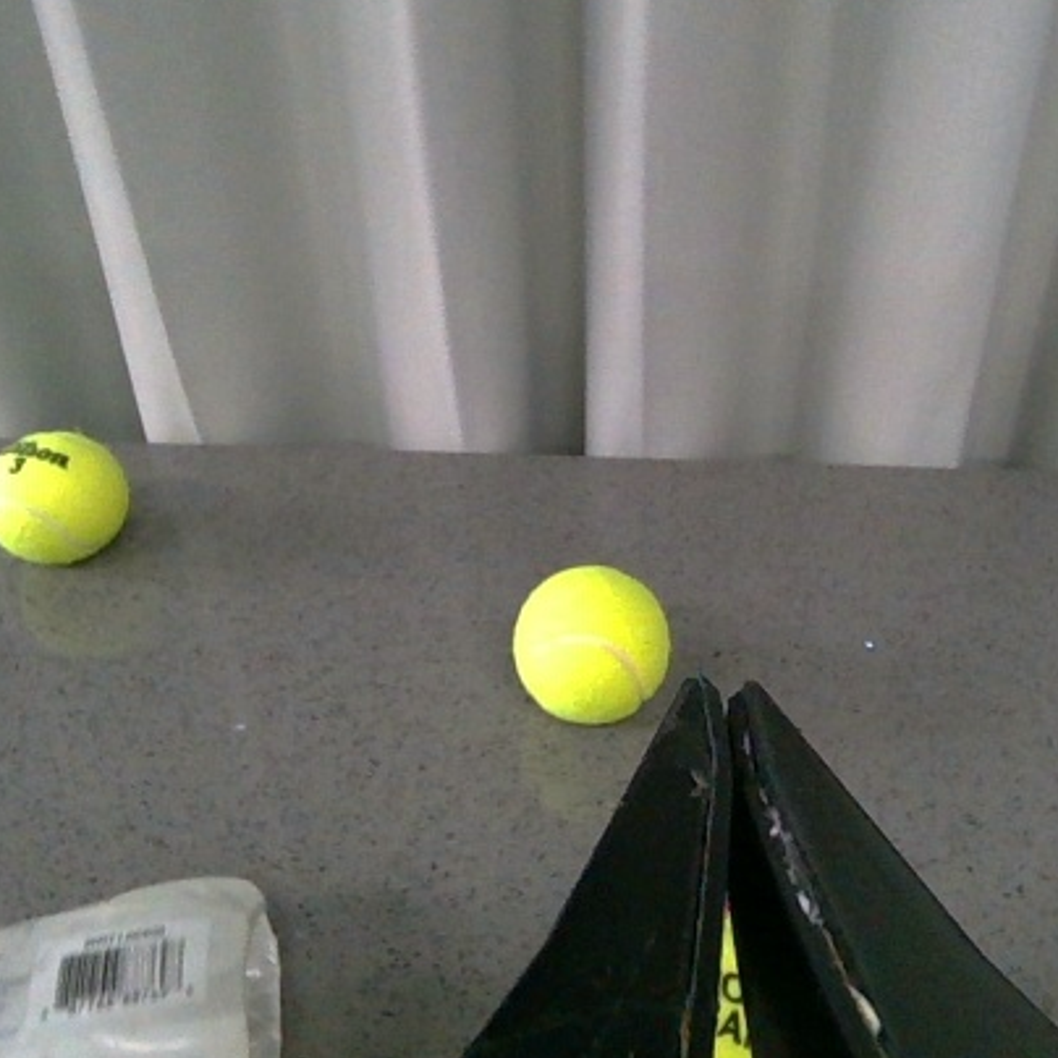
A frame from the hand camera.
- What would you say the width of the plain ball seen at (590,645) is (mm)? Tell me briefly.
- The plain ball seen at (590,645) measures 68 millimeters across.
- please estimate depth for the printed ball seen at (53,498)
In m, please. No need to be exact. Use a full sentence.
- In camera coordinates, the printed ball seen at (53,498) has a depth of 0.52 meters.
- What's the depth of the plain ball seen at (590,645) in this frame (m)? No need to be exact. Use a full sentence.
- Seen from the camera, the plain ball seen at (590,645) lies at a depth of 0.43 meters.
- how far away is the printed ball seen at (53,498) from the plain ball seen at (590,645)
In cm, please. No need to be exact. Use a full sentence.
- The Euclidean distance from the plain ball seen at (590,645) to the printed ball seen at (53,498) measures 30 centimeters.
